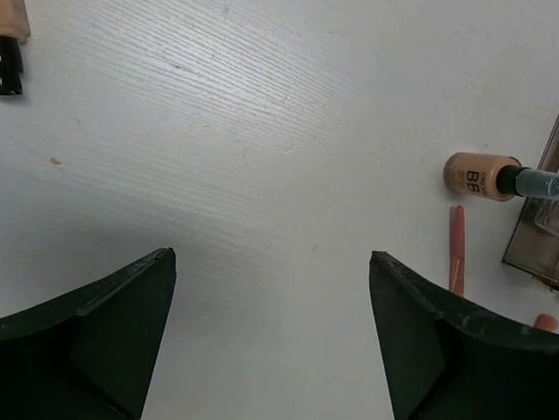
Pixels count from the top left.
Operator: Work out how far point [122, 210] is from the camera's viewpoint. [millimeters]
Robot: Around 277 millimetres
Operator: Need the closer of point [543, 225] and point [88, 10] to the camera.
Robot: Point [88, 10]
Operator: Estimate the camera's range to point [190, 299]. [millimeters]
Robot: Around 304 millimetres
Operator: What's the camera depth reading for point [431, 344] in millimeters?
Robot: Around 85 millimetres
